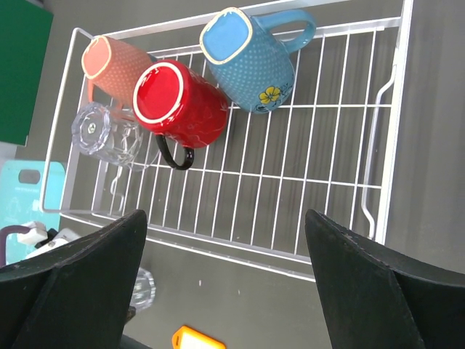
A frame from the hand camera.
Q: After a quarter turn to the right, which edge would the pink mug located at (113, 65) be closer to, the bottom or top?
A: top
Q: To bring the red mug located at (176, 105) within the gripper's grasp, should the gripper travel toward the camera image's left side?
A: yes
Q: To start with the leftmost of the two items in the image, which should the arm pick up, the pink mug located at (113, 65) or the blue mug located at (251, 67)?
A: the pink mug
Q: If the red mug located at (176, 105) is tapped gently on its right side as the camera sees it, so it shifts a bit, are the blue mug located at (251, 67) and the red mug located at (176, 105) closer together or further apart afterwards?
A: further apart
